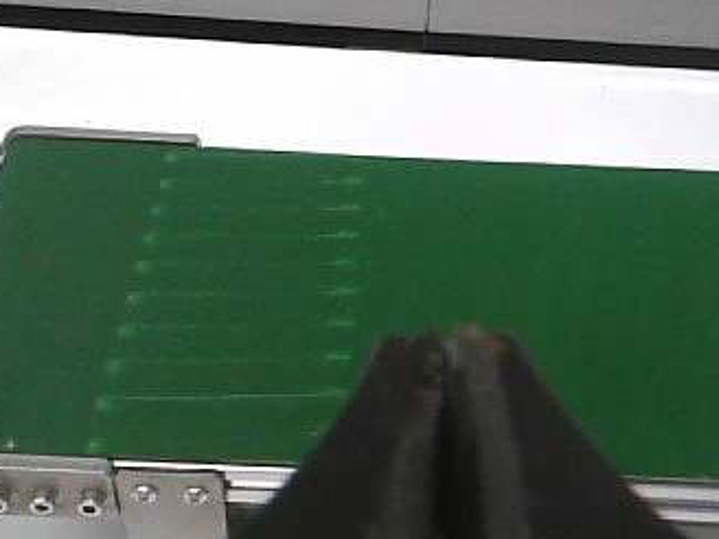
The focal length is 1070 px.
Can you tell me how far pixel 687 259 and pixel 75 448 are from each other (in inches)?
9.04

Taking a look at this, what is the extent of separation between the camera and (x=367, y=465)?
0.296ft

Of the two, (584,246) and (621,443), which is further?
(584,246)

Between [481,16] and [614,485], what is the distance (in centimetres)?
53.5

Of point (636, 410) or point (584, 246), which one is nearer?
point (636, 410)

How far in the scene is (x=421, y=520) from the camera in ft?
0.276

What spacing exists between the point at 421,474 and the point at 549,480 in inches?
0.42

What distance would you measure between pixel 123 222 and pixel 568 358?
0.576 feet

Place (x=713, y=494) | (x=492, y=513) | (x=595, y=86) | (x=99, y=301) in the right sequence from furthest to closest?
1. (x=595, y=86)
2. (x=99, y=301)
3. (x=713, y=494)
4. (x=492, y=513)

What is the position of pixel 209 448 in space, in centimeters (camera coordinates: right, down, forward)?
(-4.7, 5.6, 35.3)

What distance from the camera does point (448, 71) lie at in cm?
59.9

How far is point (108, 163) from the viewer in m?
0.441

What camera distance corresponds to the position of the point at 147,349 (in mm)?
379

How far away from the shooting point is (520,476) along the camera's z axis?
0.086 meters

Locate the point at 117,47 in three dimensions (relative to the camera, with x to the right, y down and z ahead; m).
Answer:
(-0.136, -0.125, 0.607)

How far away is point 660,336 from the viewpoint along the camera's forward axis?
0.385 meters

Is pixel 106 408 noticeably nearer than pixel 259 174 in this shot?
Yes

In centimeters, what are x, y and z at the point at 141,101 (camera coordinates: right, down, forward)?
(-11.5, -8.9, 57.4)

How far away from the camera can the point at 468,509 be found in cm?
9.8

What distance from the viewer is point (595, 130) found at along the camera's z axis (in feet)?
1.857

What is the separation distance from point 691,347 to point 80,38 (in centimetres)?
39.1

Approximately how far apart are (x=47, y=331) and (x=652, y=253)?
0.224 m

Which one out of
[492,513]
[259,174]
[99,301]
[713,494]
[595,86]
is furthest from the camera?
[595,86]
